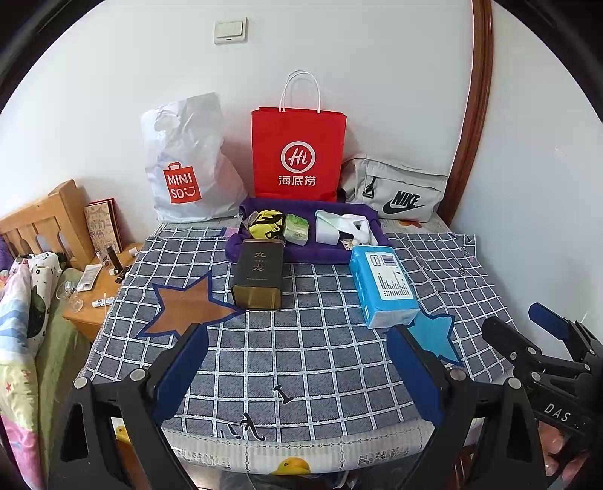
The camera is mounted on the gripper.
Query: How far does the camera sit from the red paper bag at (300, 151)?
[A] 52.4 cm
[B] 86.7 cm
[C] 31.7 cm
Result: A
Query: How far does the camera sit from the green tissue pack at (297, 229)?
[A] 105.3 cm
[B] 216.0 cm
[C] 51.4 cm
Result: C
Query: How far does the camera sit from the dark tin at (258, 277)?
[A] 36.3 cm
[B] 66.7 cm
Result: A
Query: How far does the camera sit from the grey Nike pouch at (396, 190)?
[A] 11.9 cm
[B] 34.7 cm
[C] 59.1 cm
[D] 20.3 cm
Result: C
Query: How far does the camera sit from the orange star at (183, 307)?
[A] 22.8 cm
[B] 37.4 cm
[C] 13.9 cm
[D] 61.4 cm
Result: B
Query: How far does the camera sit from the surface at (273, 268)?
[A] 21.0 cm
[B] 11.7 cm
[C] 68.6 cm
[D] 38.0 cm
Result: D
